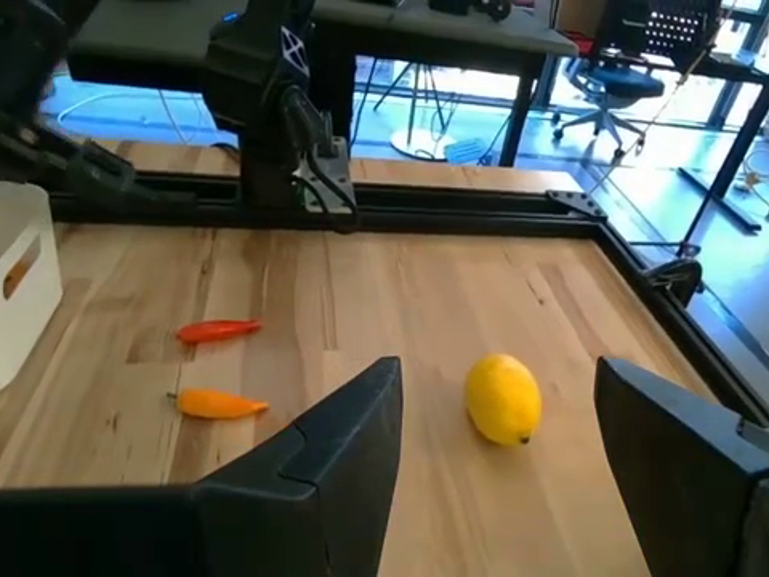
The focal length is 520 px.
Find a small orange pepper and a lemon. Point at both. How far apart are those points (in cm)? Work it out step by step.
Small orange pepper: at (202, 403), depth ≈ 32.6 cm
Lemon: at (502, 390), depth ≈ 34.1 cm
Difference in the image plane ≈ 19.0 cm
Depth difference = 34.1 - 32.6 = 1.5 cm
Straight-line distance = √(difference in the image plane² + depth difference²) = √(19.0² + 1.5²) = 19.1 cm
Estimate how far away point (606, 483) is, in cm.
34.7
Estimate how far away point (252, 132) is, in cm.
46.3
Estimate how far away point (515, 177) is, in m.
0.705
